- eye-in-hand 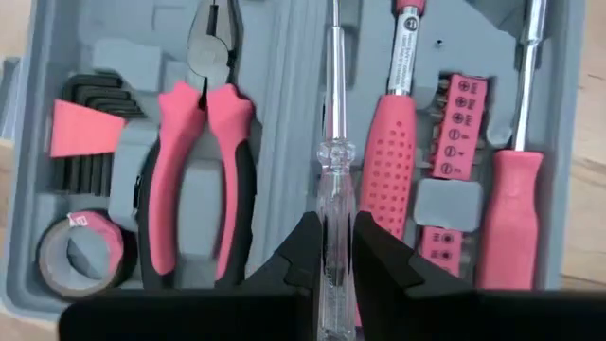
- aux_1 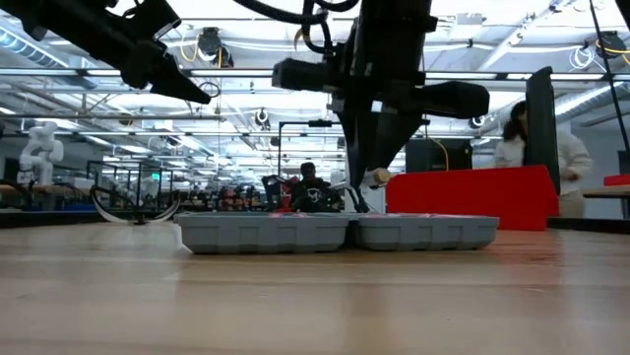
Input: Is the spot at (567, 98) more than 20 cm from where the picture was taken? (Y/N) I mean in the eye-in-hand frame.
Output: N
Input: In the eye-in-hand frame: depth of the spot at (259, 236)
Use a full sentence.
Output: The distance between the lens and the spot at (259, 236) is 14.1 cm.
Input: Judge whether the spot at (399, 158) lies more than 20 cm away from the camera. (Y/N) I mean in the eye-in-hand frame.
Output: N
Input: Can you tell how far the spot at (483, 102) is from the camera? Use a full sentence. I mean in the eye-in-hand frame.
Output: In camera coordinates, the spot at (483, 102) has a depth of 14.2 cm.
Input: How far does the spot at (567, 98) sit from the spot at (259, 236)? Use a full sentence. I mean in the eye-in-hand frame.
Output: As the crow flies, the spot at (259, 236) to the spot at (567, 98) is 15.1 cm.
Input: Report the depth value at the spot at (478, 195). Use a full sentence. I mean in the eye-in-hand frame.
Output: The spot at (478, 195) lies at roughly 14.0 cm from the camera.
